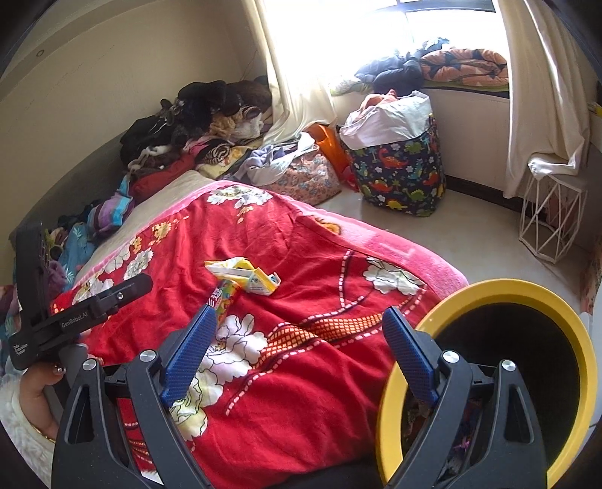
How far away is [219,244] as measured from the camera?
0.41m

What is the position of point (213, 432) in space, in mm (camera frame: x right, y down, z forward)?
(-87, 186, 164)

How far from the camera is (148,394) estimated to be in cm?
5.0

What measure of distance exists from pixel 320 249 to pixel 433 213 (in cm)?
106.9

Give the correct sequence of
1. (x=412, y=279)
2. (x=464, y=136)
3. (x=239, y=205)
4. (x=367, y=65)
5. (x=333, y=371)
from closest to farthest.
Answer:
(x=333, y=371) < (x=412, y=279) < (x=239, y=205) < (x=464, y=136) < (x=367, y=65)

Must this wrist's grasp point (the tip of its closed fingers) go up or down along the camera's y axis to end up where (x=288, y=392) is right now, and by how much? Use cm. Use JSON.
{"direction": "down", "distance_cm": 10.6}

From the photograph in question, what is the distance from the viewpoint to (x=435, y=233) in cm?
100.0

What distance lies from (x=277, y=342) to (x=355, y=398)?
10.7cm

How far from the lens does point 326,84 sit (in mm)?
1369

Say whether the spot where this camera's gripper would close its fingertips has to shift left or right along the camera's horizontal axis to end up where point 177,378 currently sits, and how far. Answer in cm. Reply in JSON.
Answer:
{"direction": "left", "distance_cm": 4.8}

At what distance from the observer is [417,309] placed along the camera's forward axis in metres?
0.23

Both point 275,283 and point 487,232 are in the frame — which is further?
point 487,232

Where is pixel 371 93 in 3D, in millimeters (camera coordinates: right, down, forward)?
(474, -1020, 1229)

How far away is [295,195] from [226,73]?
1.85 meters

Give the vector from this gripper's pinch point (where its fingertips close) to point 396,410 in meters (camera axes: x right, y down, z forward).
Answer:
(0.075, 0.092, 0.007)

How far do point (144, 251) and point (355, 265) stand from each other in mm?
553

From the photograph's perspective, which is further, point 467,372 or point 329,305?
point 329,305

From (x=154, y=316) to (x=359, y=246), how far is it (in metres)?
0.33

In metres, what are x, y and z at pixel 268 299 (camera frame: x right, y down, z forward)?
(-0.040, 0.069, 0.297)

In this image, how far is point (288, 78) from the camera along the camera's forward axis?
1.35 metres

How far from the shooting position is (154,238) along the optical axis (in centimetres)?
56.6

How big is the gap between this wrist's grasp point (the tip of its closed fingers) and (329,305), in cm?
14.5

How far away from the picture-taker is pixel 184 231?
0.54 m

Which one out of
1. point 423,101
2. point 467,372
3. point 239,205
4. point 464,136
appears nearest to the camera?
point 467,372

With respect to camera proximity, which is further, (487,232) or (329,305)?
(487,232)

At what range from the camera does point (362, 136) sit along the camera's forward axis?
95.6 cm

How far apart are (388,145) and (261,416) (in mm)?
1064
